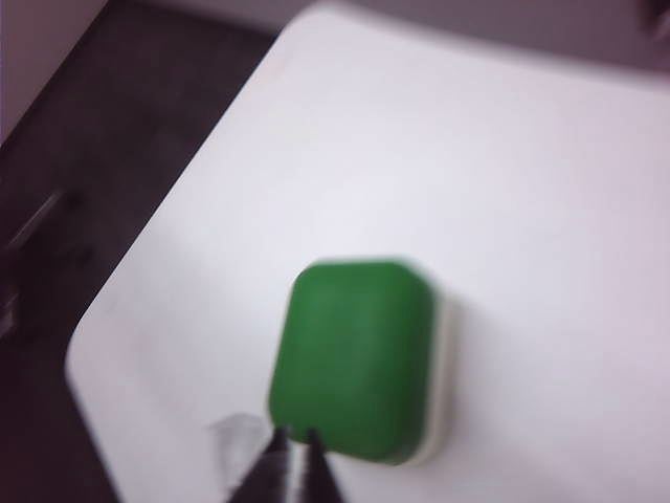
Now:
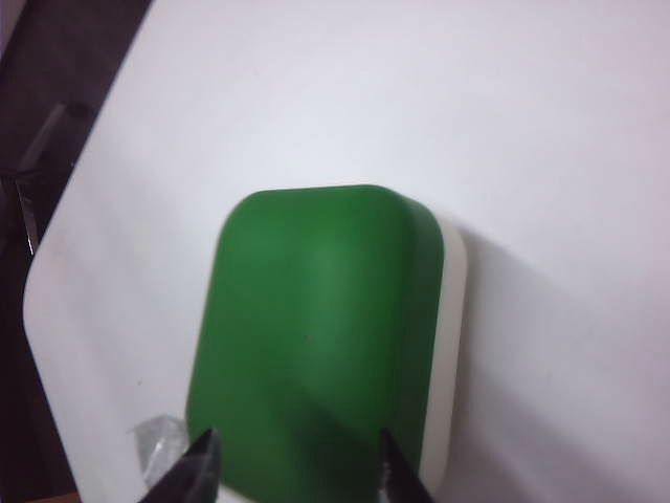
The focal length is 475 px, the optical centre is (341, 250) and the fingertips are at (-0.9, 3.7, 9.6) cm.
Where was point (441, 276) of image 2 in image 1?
[439, 319]
